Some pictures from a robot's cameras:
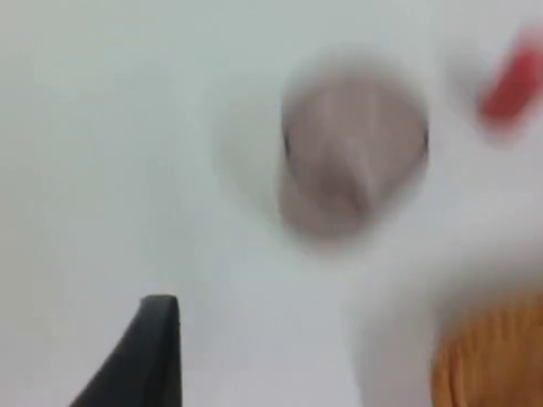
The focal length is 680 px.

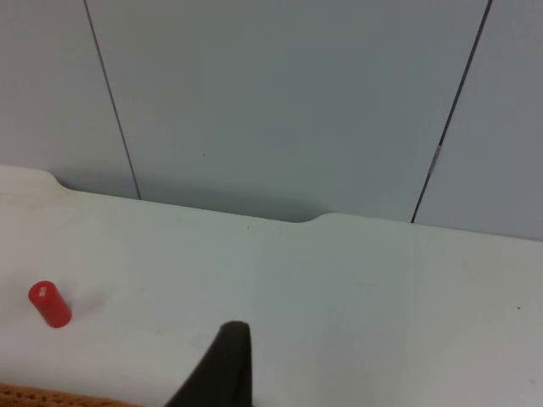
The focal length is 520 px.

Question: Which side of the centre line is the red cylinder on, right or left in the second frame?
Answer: left

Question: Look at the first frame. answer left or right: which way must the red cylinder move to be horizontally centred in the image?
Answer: left

